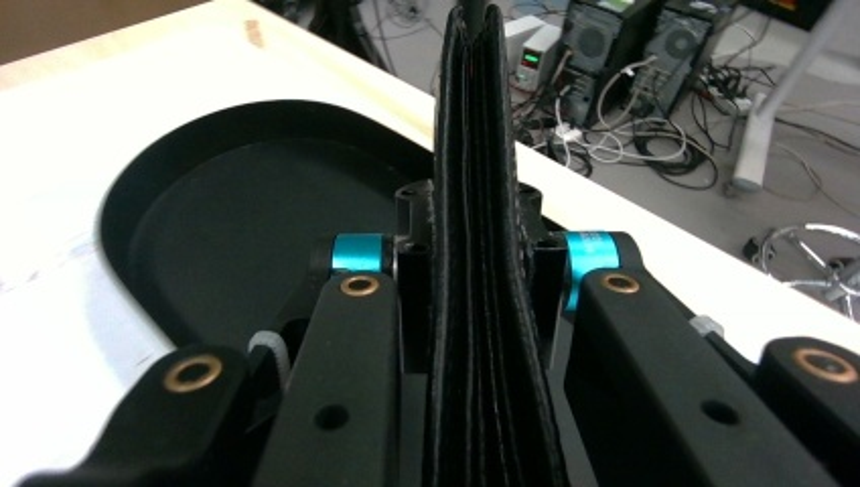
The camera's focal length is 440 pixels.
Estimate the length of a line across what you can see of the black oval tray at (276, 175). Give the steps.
True span ≈ 15.1 cm
Opposite edges: (135, 295), (362, 118)
Span in the image = √((362 - 135)² + (295 - 118)²) = 288 px
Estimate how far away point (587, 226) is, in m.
0.272
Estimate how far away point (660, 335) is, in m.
0.063
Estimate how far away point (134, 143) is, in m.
0.287
